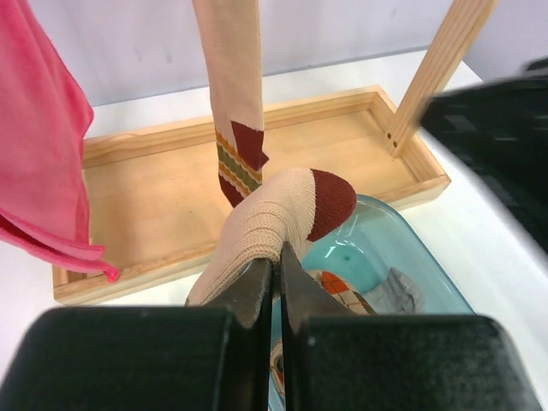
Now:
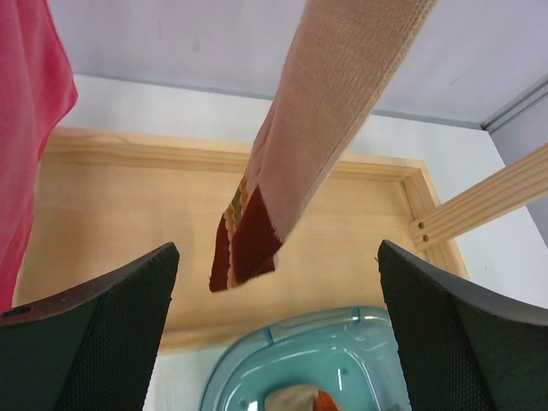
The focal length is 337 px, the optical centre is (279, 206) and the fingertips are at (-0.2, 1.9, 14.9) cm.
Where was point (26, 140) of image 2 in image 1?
[67, 133]
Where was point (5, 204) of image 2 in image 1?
[65, 179]
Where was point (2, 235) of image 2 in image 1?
[69, 201]
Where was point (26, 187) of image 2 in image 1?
[76, 169]
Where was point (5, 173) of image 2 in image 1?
[61, 156]
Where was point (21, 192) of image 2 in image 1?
[74, 172]
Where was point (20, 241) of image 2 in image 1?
[83, 213]
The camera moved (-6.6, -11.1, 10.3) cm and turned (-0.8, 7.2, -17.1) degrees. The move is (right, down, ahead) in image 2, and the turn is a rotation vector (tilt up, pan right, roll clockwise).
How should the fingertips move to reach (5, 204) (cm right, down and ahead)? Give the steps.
Same point in image 1: (65, 179)
Lens distortion: small
With the camera's turn undone = (65, 179) rotated by (0.8, -7.2, 17.1) degrees = (21, 97)
Parallax in y = 97 - 204 = -107 px
Pixels from centre = 97 - 206 = -109 px
Depth = (focal length * move down - pixels from centre * move ahead) / parallax = (337 * (-11.1) - (-109) * 10.3) / (-107) = (-3740.7 - (-1122.7)) / (-107) = -2618 / (-107) = 24.5 cm
Right of the camera ~ -20.2 cm
Down from the camera ~ -0.2 cm
From the fingertips = (right, down, depth) - fingertips = (-20.2, -0.2, 24.5) - (-0.2, 1.9, 14.9) = (-20.0, -2.1, 9.6) cm
If I closed now, would that point be between the fingertips? no
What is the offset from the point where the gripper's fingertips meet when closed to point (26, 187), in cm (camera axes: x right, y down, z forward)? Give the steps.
Same point in image 1: (76, 169)
Lens distortion: small
With the camera's turn undone = (76, 169) rotated by (0.8, -7.2, 17.1) degrees = (36, 91)
Parallax in y = 91 - 187 = -96 px
Pixels from centre = 91 - 206 = -115 px
Depth = (focal length * move down - pixels from centre * move ahead) / parallax = (337 * (-11.1) - (-115) * 10.3) / (-96) = (-3740.7 - (-1184.5)) / (-96) = -2556.2 / (-96) = 26.6 cm
Right of the camera ~ -20.3 cm
Down from the camera ~ -1.6 cm
From the fingertips = (right, down, depth) - fingertips = (-20.3, -1.6, 26.6) - (-0.2, 1.9, 14.9) = (-20.1, -3.5, 11.7) cm
If I closed now, would that point be between the fingertips? no
